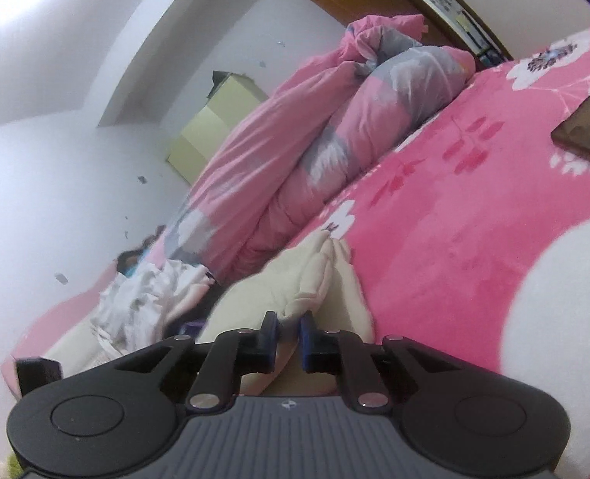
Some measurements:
Identify whichever of the spot at pixel (379, 221) and the spot at pixel (221, 218) lies farther from the camera. Format: JSON -> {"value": "spot at pixel (221, 218)"}
How far does the spot at pixel (379, 221) sit from the spot at pixel (300, 229)? Use millimeters. Format: JSON -> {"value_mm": 446}
how far apart the spot at pixel (198, 60) and the spot at pixel (317, 11)
Use millimeters. Format: JSON -> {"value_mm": 1303}
Please report the distance between the lens and the spot at pixel (148, 92). Use millimeters. Format: JSON -> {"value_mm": 2711}
Give me the direct distance from the spot at pixel (221, 218) to the spot at pixel (55, 330). Use millimeters. Format: JSON -> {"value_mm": 1159}
